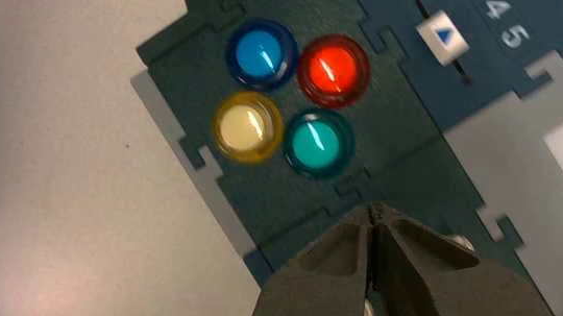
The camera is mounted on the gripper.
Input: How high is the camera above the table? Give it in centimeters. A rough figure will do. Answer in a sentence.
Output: The lens's height over the table is 28 centimeters.
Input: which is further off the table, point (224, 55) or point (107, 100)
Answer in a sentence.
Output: Of point (224, 55) and point (107, 100), point (224, 55) is higher.
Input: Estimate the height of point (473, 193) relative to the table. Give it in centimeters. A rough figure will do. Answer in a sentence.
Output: Point (473, 193) is 8 centimeters above the table.
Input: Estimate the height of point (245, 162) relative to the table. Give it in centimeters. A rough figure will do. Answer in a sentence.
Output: Point (245, 162) is 8 centimeters above the table.
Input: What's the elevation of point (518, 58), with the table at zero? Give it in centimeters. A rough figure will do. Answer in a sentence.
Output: Relative to the table, the height of point (518, 58) is 8 centimeters.
